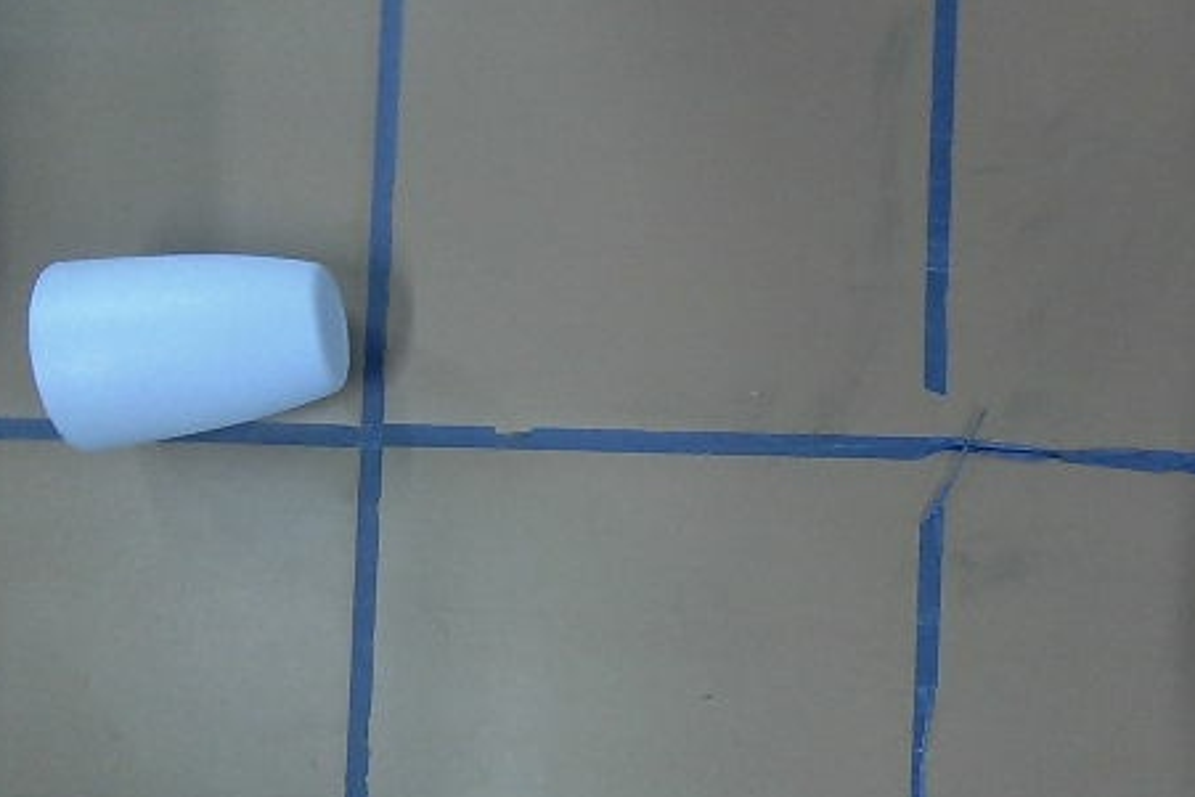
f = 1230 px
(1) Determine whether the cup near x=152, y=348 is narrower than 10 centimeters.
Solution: Yes.
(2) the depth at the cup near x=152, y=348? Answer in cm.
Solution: Roughly 47.1 centimeters.
